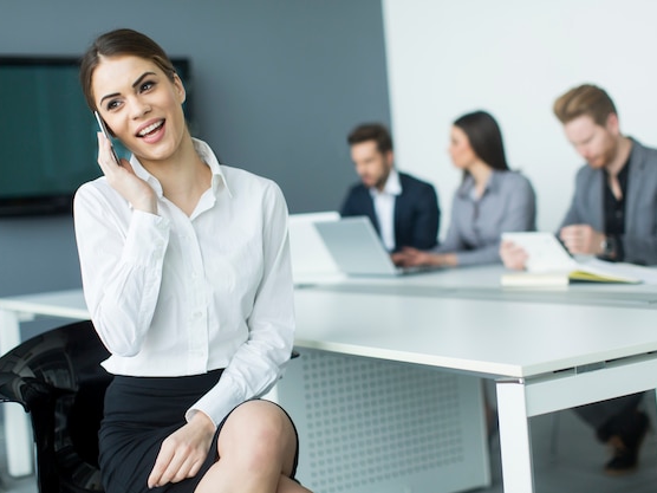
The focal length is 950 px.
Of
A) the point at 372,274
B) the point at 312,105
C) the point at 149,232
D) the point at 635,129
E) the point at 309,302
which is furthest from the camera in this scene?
the point at 312,105

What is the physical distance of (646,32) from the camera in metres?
4.62

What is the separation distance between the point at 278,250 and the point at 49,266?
10.9 ft

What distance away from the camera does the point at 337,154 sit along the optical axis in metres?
6.09

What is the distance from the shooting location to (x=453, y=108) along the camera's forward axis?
589 centimetres

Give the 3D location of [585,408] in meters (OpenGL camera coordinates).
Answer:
(0.98, -0.62, -3.62)

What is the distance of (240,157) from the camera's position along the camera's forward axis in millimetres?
5734

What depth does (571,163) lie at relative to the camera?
5125mm

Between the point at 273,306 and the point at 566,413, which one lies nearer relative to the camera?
the point at 273,306

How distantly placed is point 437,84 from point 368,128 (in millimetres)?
1271

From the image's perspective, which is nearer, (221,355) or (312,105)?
(221,355)

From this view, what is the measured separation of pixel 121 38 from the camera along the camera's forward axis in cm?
192

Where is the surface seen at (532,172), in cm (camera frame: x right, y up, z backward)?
(116, 42, -538)

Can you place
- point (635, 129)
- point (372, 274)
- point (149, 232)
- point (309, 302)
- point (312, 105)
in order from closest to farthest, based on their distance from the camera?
1. point (149, 232)
2. point (309, 302)
3. point (372, 274)
4. point (635, 129)
5. point (312, 105)

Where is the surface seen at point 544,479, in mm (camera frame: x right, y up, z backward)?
(763, -824, -3351)

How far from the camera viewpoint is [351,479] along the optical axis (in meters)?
2.85

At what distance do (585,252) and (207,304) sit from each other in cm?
187

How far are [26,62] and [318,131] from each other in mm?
1887

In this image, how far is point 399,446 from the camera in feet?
9.88

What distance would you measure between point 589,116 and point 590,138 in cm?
9

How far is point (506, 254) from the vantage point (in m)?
3.47

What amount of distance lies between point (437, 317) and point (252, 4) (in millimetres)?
3792

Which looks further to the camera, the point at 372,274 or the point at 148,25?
the point at 148,25
